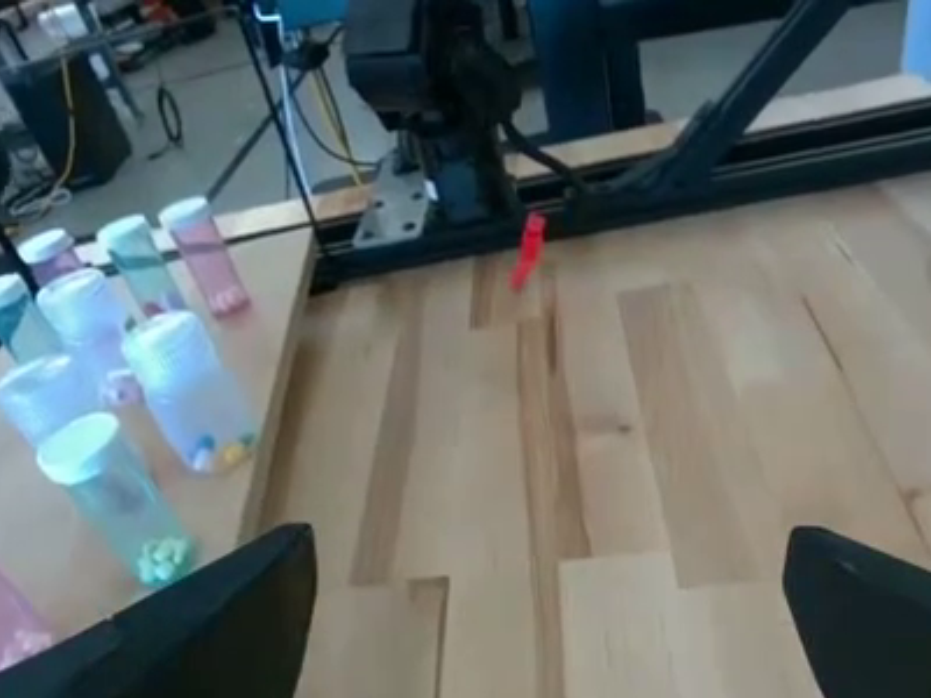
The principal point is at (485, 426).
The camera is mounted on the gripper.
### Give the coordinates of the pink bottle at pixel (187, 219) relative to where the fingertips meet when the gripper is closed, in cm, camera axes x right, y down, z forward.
(-16.8, -12.8, 28.7)

